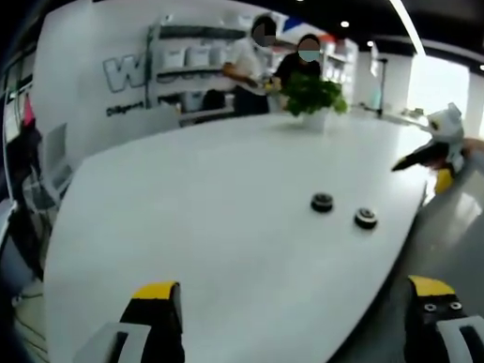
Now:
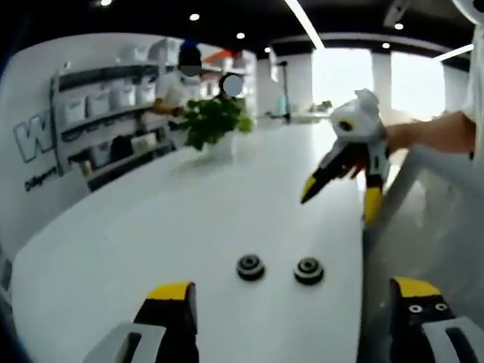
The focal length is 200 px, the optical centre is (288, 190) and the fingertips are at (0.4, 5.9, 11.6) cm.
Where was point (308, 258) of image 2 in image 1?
[369, 209]
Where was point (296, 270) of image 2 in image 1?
[358, 213]
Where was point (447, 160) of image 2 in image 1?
out of view
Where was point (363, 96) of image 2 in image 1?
[450, 107]
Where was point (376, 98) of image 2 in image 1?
[459, 112]
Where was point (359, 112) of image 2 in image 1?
[446, 117]
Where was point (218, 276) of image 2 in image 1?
[293, 204]
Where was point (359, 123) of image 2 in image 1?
[444, 126]
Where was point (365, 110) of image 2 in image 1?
[450, 117]
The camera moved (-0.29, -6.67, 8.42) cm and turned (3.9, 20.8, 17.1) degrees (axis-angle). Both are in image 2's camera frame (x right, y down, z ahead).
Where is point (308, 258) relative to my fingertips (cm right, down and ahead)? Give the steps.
Match in image 1: (369, 209)
Lens distortion: too large to triangulate
Depth by eye ≈ 28.1 cm
Right of the camera ≈ 3.0 cm
Down from the camera ≈ 10.1 cm
From the fingertips = (right, down, depth) - fingertips = (3.0, 10.1, 28.1) - (0.4, 5.9, 11.6) = (2.6, 4.2, 16.5) cm
If I closed now, would that point be between the fingertips? no
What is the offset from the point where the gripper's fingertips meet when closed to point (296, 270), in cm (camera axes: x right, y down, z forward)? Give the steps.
Match in image 1: (358, 213)
Lens distortion: too large to triangulate
Depth by eye ≈ 26.3 cm
Right of the camera ≈ 1.1 cm
Down from the camera ≈ 11.2 cm
From the fingertips = (right, down, depth) - fingertips = (1.1, 11.2, 26.3) - (0.4, 5.9, 11.6) = (0.7, 5.3, 14.7) cm
If I closed now, would that point be between the fingertips? no
